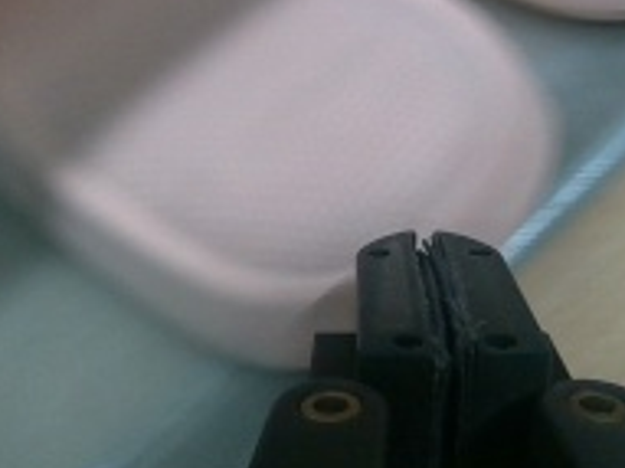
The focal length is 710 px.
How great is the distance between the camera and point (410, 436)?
0.08 metres

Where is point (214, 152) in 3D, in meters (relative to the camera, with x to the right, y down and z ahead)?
(-0.023, -0.019, 0.169)

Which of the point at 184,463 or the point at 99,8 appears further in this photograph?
the point at 99,8

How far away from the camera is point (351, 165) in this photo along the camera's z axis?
0.16 m

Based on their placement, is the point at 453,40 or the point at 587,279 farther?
the point at 453,40

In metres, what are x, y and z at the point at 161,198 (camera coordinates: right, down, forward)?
(-0.034, -0.008, 0.167)

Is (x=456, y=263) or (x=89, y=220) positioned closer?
(x=456, y=263)

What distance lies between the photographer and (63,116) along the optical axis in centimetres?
18.3

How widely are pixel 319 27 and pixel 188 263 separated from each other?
68mm

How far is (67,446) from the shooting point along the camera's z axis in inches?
5.79

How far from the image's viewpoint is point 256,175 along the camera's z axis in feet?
0.54

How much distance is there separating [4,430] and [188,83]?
0.295 feet

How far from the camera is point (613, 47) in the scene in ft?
0.53

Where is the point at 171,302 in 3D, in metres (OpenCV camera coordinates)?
(-0.030, 0.015, 0.156)

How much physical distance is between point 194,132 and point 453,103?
0.201ft

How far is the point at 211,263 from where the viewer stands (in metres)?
0.15

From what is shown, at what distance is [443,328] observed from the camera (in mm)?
86

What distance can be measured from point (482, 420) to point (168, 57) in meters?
0.14

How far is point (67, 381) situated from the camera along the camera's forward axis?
15.4 centimetres

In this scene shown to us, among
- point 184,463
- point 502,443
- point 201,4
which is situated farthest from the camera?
point 201,4

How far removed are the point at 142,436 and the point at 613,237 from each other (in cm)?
10.5

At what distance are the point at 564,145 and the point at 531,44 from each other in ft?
0.10

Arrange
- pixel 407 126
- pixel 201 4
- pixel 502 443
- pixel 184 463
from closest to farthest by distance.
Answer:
1. pixel 502 443
2. pixel 184 463
3. pixel 407 126
4. pixel 201 4
